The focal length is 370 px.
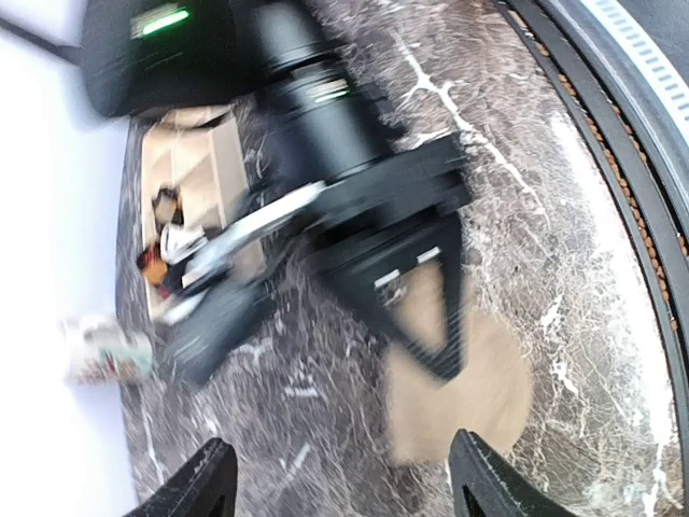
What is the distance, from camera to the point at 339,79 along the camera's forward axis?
14.7cm

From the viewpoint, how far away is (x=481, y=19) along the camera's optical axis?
0.319 meters

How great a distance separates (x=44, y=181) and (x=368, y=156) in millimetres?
684

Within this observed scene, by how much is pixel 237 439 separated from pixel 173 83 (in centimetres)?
37.9

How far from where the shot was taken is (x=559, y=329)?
0.239m

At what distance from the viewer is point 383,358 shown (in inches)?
12.11

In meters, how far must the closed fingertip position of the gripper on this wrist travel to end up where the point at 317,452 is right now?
0.263

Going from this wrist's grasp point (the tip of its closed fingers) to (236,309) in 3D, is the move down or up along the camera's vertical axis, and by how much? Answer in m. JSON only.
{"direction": "up", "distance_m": 0.035}

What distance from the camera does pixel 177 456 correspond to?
0.419 metres

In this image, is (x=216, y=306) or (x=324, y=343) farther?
(x=324, y=343)

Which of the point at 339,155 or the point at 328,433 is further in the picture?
the point at 328,433

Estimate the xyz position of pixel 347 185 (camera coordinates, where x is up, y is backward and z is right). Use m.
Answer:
(0.025, -0.125, 0.004)

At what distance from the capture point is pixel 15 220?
46.4 cm

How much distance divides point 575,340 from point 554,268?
57 mm

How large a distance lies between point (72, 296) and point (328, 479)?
1.719 feet

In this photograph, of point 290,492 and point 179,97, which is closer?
point 179,97

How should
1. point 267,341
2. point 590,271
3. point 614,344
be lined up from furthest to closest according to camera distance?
1. point 267,341
2. point 590,271
3. point 614,344

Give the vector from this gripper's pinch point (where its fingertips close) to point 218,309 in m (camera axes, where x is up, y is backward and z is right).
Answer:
(0.035, -0.046, -0.048)

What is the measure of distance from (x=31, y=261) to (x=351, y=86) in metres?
0.621

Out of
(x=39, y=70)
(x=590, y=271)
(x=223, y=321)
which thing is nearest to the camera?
(x=223, y=321)

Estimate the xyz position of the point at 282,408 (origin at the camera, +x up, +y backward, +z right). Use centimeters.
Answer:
(-14.9, -34.9, -5.3)

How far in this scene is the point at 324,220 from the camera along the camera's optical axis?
132mm

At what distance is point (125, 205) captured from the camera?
2.045 feet

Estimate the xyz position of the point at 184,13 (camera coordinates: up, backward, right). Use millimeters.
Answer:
(74, -87, -45)

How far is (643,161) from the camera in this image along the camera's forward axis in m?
0.221

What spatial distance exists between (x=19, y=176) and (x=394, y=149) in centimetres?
69.0

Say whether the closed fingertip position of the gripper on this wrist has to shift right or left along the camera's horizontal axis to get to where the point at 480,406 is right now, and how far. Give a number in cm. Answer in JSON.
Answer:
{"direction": "right", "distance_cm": 7.1}
